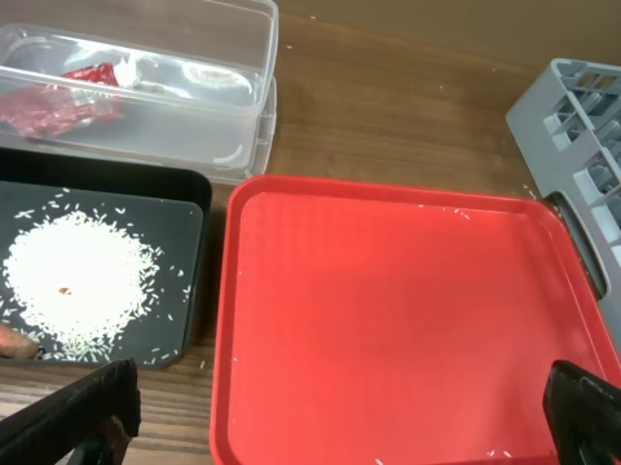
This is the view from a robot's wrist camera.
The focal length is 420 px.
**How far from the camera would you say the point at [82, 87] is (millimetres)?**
Depth: 369 millimetres.

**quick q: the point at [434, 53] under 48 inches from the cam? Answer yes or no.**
Yes

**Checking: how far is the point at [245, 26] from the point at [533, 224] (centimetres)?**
I get 42.4 centimetres.

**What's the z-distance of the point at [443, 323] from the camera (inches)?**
It's about 16.3 inches away.

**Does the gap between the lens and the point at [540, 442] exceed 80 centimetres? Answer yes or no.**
No

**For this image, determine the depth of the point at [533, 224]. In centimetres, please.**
The camera is 50.5 centimetres from the point at [533, 224].

